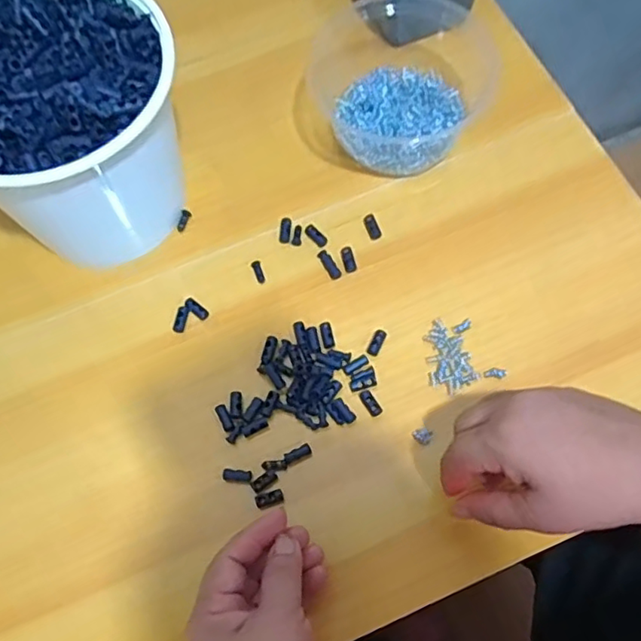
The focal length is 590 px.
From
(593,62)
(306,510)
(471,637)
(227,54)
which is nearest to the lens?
(306,510)

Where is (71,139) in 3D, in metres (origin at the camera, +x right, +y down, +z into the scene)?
(-0.142, -0.097, 0.379)

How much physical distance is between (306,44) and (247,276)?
0.751ft

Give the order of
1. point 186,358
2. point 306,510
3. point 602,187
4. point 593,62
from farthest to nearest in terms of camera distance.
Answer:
point 593,62, point 602,187, point 186,358, point 306,510

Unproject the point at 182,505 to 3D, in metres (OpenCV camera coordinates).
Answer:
(-0.090, 0.123, 0.372)

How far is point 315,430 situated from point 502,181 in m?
0.254

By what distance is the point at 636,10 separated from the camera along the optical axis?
0.898 metres

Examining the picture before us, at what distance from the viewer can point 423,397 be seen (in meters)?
0.405

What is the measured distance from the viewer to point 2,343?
455 mm

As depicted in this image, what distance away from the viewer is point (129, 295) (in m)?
0.462

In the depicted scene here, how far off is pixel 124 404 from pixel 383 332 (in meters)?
0.190

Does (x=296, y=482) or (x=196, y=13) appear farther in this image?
(x=196, y=13)

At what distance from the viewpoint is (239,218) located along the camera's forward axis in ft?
1.585

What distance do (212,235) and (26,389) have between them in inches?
7.00

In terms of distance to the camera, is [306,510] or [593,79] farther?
[593,79]

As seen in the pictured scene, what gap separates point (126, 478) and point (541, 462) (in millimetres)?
266

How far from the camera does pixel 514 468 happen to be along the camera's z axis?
0.934ft

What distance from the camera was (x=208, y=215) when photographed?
19.15 inches

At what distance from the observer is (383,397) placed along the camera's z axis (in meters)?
0.406

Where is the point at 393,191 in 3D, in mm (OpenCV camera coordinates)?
(58, -91, 487)

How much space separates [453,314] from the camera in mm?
437

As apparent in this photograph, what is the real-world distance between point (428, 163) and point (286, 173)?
111 mm

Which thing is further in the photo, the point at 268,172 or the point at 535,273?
the point at 268,172
